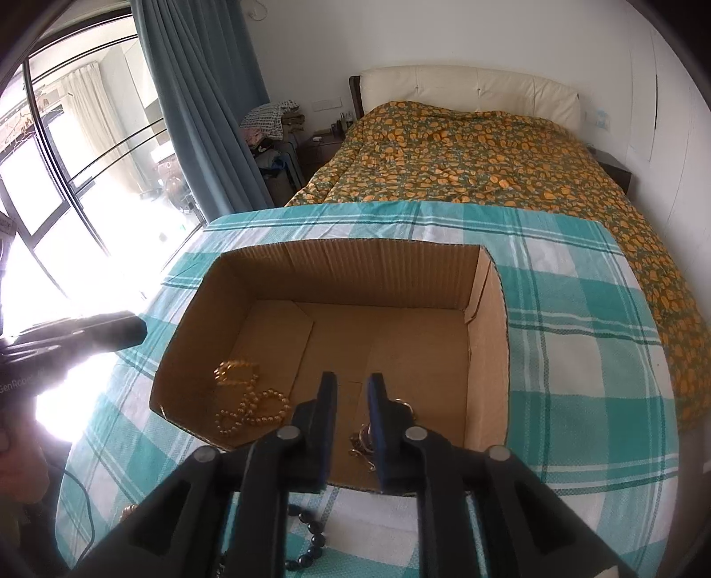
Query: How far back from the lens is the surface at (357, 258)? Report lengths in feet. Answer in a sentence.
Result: I'd say 0.8 feet.
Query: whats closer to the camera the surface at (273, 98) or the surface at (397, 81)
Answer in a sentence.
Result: The surface at (397, 81) is closer to the camera.
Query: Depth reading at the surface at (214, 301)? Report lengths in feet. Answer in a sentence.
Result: It's roughly 0.9 feet from the lens.
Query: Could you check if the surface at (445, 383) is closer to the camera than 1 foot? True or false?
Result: true
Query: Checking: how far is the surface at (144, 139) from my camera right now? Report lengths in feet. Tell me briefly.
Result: Roughly 4.1 feet.
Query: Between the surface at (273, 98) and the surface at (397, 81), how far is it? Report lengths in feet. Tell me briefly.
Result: Straight line: 3.7 feet.
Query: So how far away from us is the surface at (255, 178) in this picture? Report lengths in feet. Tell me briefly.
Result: Approximately 5.4 feet.
